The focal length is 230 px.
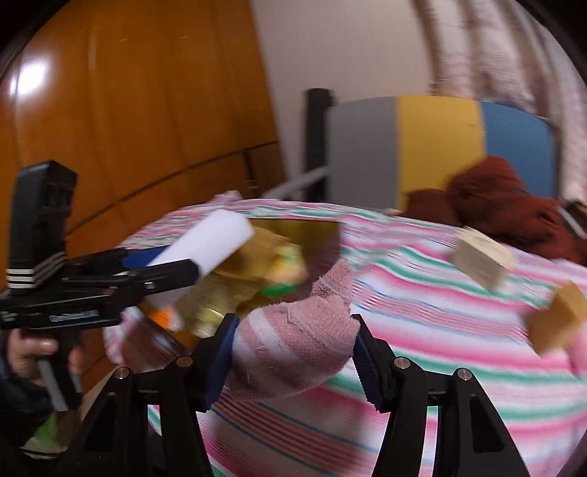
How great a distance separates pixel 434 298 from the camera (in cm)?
23.7

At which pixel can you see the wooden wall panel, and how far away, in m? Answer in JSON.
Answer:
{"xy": [128, 109], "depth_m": 0.602}

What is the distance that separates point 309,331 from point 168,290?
11.6cm

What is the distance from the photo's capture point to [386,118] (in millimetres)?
782

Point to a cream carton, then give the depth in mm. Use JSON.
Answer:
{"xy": [481, 257], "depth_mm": 227}

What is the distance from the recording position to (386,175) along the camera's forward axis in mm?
867

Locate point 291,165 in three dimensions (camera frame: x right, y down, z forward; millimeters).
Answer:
(-7, -659, 1521)

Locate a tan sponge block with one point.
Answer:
(558,319)

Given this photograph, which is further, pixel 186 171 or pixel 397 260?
pixel 186 171

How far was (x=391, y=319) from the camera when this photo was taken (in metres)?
0.23

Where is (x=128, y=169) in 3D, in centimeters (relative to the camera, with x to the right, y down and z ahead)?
(-68.4, -36.9, 70.6)

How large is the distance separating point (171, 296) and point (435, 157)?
961 millimetres

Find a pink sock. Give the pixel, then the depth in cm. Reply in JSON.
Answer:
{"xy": [294, 345], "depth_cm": 8.8}

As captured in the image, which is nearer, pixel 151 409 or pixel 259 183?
pixel 151 409

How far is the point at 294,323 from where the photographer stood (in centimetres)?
9.1

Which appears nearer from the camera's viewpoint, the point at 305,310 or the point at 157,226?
the point at 305,310

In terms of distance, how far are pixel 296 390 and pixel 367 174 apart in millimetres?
995

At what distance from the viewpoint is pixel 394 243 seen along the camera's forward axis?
0.35m

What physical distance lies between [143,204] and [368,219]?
893 mm

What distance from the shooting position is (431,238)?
0.33 meters

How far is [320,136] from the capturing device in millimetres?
1085
